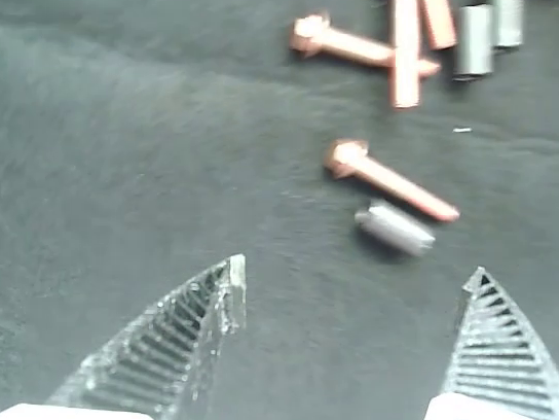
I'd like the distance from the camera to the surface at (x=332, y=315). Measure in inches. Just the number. 9.5
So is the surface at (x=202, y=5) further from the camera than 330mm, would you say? No
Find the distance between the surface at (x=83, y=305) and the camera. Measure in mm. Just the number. 208
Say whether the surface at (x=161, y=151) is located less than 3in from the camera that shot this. No
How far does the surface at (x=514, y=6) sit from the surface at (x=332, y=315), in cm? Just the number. 18.1
